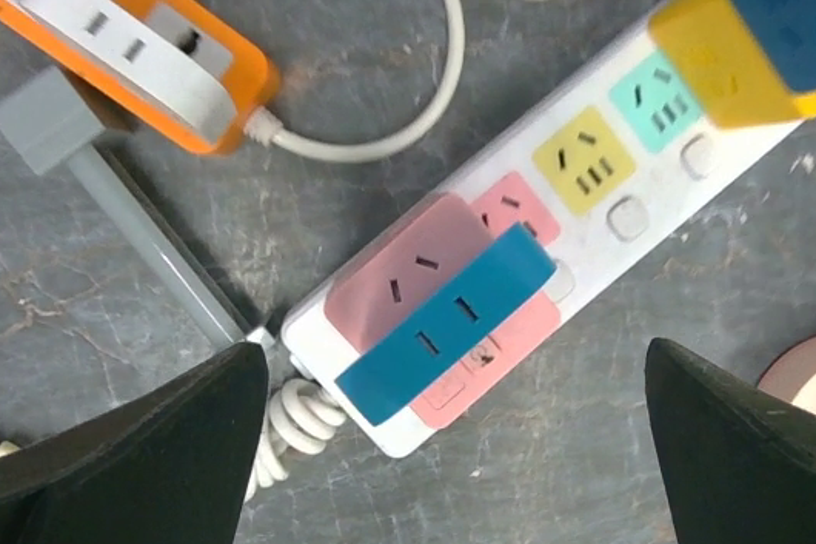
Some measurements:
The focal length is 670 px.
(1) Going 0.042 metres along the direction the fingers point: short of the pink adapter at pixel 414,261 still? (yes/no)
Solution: yes
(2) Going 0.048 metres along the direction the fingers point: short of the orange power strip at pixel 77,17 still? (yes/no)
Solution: yes
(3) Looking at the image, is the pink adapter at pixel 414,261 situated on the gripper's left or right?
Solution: left
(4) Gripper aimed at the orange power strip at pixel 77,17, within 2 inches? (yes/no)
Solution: no
